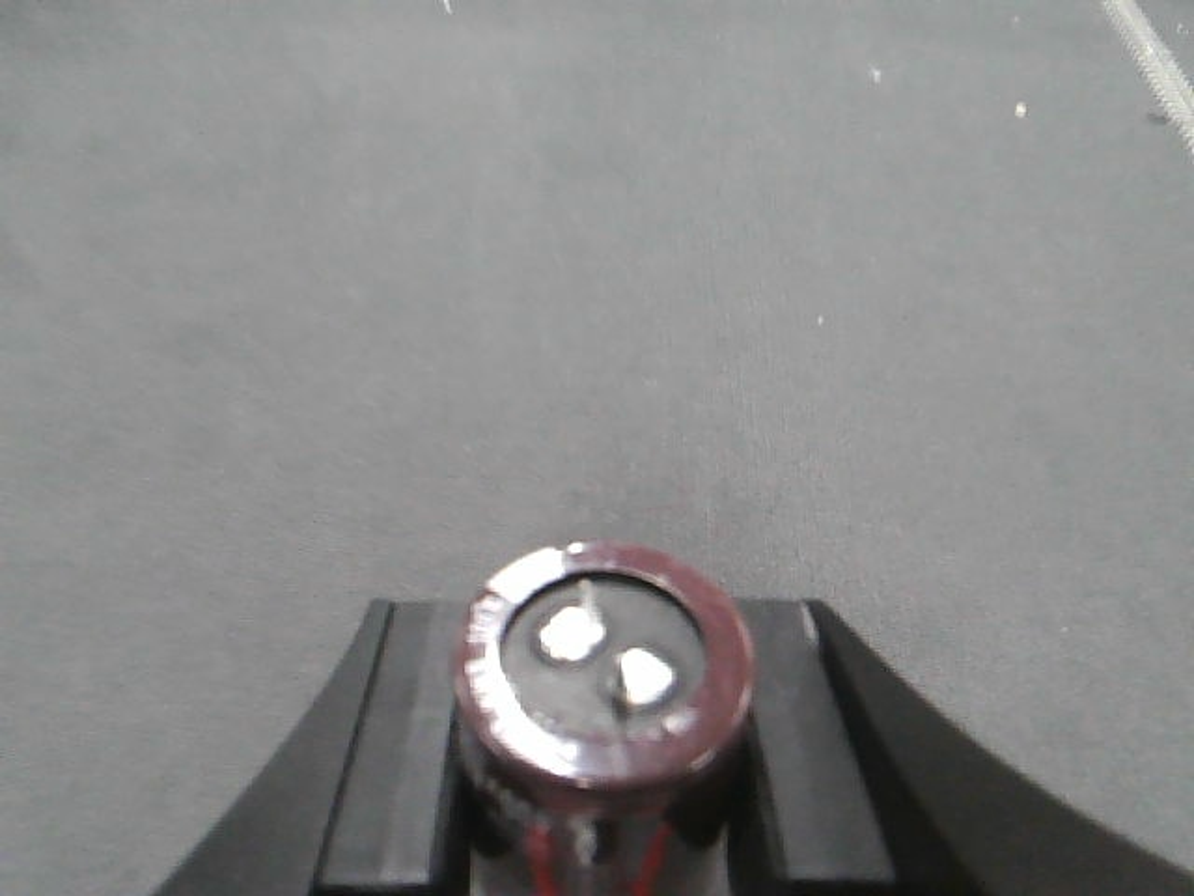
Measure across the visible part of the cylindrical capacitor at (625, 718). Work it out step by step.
True span ≈ 2.6 cm
Opposite edges: (459, 718), (745, 718)
Span in pixels = 745 - 459 = 286 px
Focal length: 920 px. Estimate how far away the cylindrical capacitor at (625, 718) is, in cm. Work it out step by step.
Distance = focal length × true span / span in pixels = 920 × 2.6 / 286 = 8.4 cm
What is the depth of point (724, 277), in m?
0.501
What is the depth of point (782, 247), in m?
0.518
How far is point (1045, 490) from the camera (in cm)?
41.8
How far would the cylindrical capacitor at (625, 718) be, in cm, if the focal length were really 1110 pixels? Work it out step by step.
Distance = focal length × true span / span in pixels = 1110 × 2.6 / 286 = 10.1 cm
